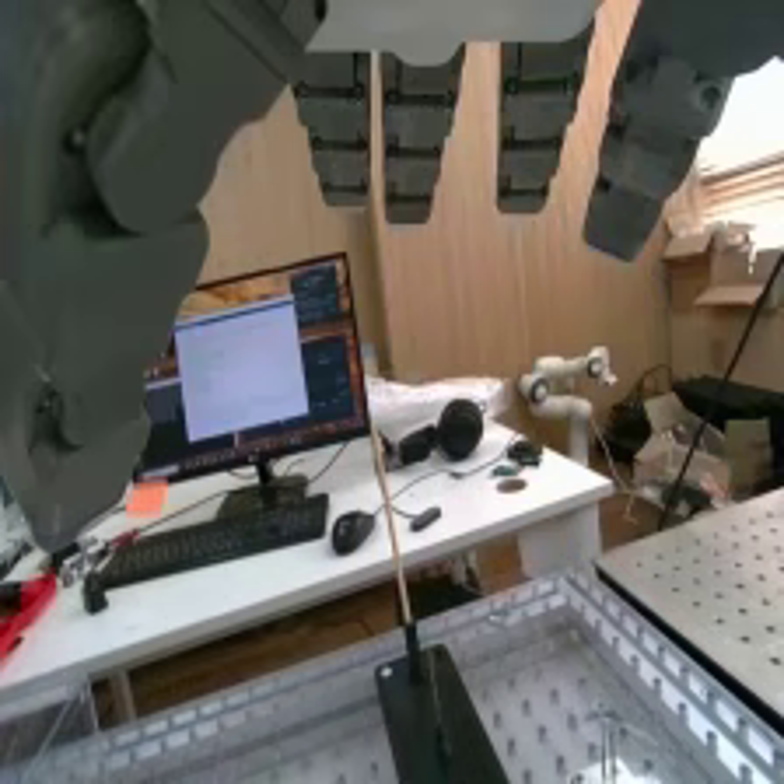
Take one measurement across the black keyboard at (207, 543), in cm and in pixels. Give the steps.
Actual size ≈ 43.3 cm
Edges: (106, 567), (328, 515)
Size in the image = √((328 - 106)² + (567 - 515)²) = 228 px
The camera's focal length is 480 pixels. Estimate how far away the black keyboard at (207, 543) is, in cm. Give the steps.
Depth = focal length × actual size / size in the image = 480 × 43.3 / 228 = 91.2 cm
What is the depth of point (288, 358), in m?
1.074
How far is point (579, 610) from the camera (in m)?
0.459
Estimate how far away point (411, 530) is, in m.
0.839
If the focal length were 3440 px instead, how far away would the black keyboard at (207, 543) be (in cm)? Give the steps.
Depth = focal length × actual size / size in the image = 3440 × 43.3 / 228 = 653.3 cm
